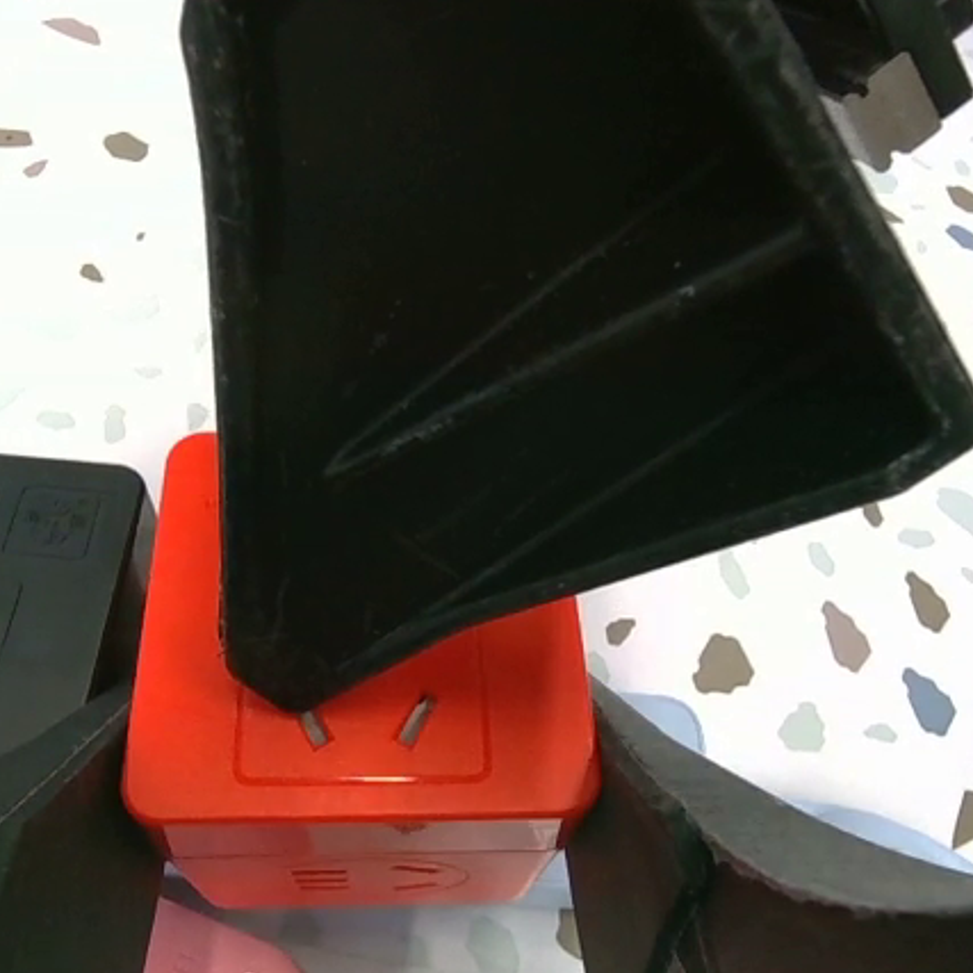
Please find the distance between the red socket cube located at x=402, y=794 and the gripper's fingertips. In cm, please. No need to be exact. 4
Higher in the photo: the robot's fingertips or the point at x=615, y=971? the robot's fingertips
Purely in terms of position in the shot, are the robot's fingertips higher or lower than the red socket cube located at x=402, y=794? higher
